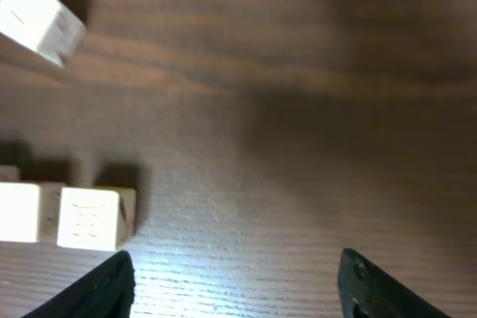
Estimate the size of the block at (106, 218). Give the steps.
Actual span ≈ 3.7 cm
Endpoints: (60, 215), (132, 221)
Apparent span = sqrt((132 - 60)^2 + (221 - 215)^2) = 72 px
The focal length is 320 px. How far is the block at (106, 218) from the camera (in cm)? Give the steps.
Depth = focal length * actual span / apparent span = 320 * 3.7 / 72 = 16.4 cm
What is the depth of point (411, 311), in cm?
6.0
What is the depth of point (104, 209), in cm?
15.9
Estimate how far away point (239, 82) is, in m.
0.189
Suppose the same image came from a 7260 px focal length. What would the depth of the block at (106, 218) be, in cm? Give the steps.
Depth = focal length * actual span / apparent span = 7260 * 3.7 / 72 = 373.1 cm
